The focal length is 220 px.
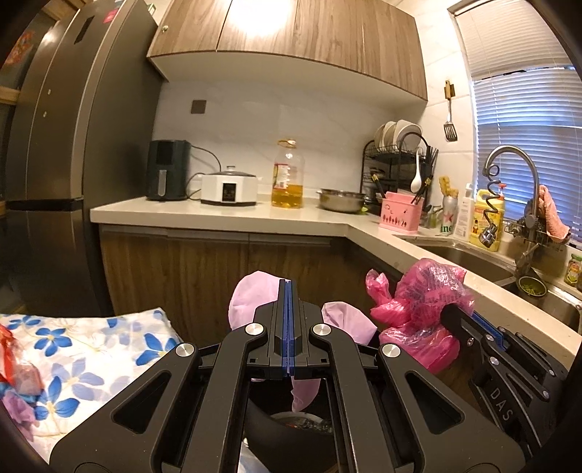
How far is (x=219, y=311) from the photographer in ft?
2.562

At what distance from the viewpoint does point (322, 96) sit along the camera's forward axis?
3.866 ft

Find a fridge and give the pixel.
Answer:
[55,146]

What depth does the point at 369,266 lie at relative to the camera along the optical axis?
2.121 ft

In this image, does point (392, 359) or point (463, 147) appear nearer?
point (392, 359)

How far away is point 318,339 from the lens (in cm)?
7.5

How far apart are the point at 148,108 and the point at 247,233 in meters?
0.948

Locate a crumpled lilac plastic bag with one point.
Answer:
[251, 302]

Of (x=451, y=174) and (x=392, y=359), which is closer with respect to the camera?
(x=392, y=359)

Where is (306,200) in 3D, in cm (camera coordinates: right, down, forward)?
(10.6, -18.7, 130.1)

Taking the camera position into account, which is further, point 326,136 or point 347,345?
point 326,136

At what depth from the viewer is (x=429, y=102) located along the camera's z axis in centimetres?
92.9

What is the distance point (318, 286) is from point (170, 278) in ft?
1.829

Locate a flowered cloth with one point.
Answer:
(91, 356)

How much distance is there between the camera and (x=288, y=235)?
2.503 feet

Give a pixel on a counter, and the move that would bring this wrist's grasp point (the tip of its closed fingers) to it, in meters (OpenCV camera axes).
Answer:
[225,214], offset (-0.210, -0.091, 0.586)

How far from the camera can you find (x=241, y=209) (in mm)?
844

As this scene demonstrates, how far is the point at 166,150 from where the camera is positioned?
90.0 cm

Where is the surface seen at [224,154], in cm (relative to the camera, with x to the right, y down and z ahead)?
(-35.9, -43.3, 115.9)

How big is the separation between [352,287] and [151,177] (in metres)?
0.989

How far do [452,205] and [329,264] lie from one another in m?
0.628
